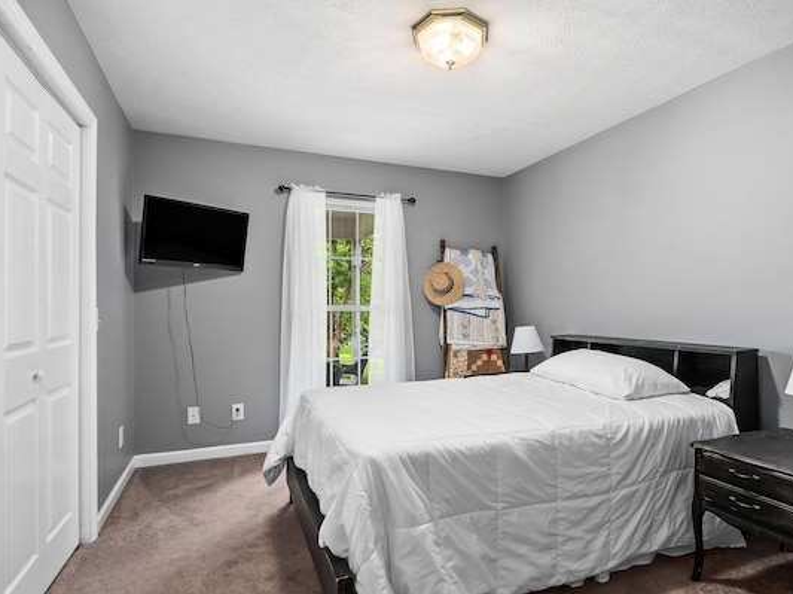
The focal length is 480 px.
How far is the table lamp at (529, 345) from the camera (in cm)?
397.3
